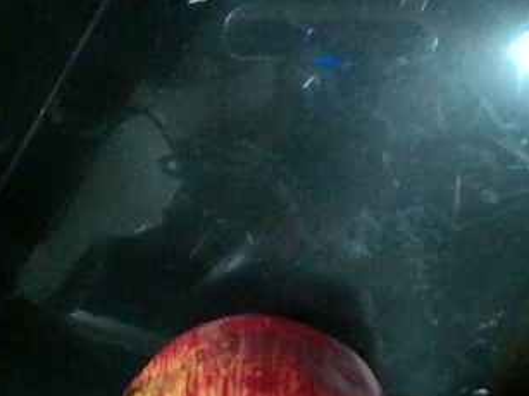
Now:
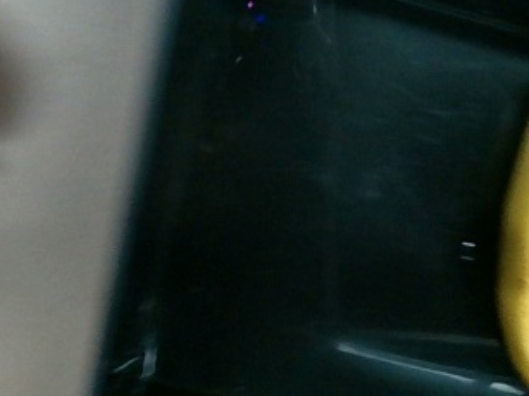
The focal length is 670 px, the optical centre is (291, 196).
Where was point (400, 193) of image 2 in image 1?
[408, 266]
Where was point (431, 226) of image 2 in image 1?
[438, 339]
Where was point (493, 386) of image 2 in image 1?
out of view
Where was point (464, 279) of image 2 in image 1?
out of view
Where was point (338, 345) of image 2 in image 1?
out of view
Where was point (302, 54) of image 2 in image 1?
out of view
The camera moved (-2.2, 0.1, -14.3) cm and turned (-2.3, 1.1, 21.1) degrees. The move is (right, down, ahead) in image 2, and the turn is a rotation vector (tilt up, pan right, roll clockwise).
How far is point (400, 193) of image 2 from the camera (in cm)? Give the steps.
Match in image 1: (408, 266)
Lens distortion: small
Without the rotation = (408, 266) rotated by (2.3, -1.1, -21.1) degrees = (407, 195)
Disparity in x = 407 − 400 = 7 px, too small to triangulate
Depth by eye ≈ 32.9 cm
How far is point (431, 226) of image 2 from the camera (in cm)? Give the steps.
Match in image 1: (438, 339)
Lens distortion: small
Without the rotation = (438, 339) rotated by (2.3, -1.1, -21.1) degrees = (460, 252)
Disparity in x = 460 − 431 = 29 px
Pixels from centre = 460 − 291 = 169 px
Depth = (focal length × move right − pixels from centre × move ahead) ÷ disparity = (670 × (-2.2) − 169 × (-14.3)) ÷ 29 = (-1474 − (-2416.7)) ÷ 29 = 942.7 ÷ 29 = 32.5 cm
